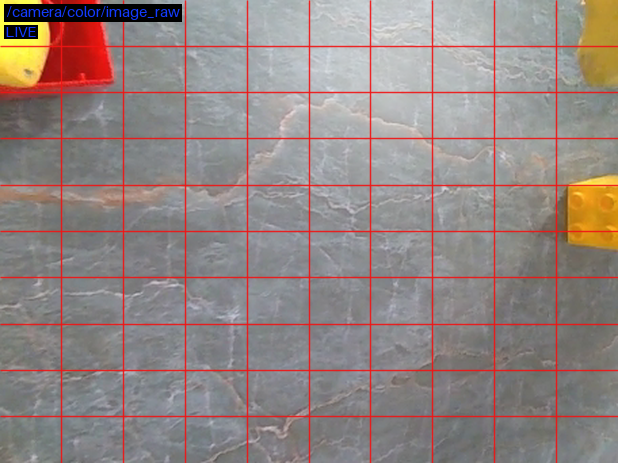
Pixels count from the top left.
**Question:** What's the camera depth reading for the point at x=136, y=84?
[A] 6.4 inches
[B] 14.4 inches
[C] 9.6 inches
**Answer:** A

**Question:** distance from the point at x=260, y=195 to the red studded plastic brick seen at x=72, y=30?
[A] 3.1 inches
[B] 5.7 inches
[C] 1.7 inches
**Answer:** A

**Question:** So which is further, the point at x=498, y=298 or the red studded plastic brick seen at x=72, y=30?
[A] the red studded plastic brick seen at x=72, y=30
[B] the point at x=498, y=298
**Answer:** B

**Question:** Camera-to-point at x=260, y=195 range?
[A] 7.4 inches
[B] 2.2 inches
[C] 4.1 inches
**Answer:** A

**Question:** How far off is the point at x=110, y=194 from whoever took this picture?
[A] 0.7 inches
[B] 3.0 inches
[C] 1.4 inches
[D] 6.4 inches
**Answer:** D

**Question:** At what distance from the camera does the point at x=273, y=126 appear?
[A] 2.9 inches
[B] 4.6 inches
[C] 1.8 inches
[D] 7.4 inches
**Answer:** D

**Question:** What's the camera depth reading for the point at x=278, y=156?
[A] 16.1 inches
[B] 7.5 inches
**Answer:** B

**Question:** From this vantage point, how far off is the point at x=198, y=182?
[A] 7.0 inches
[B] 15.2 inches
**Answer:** A

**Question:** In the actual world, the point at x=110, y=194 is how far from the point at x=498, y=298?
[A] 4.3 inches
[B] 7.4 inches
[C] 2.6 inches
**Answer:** B

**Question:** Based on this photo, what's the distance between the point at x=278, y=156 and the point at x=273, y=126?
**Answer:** 0.4 inches.

